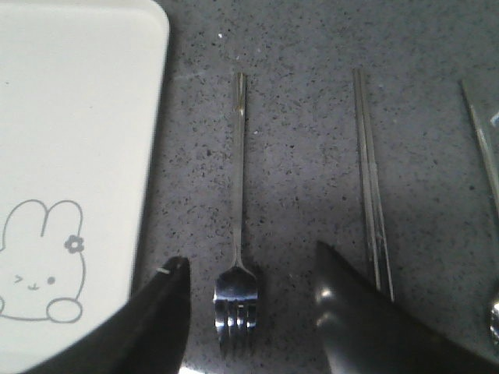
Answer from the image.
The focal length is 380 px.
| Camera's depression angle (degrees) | 72 |
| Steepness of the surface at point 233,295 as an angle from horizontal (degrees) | 9 |
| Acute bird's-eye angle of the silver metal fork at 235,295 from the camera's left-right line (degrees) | 89 |
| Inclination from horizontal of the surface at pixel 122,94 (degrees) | 0 |
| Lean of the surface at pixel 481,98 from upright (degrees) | 88 |
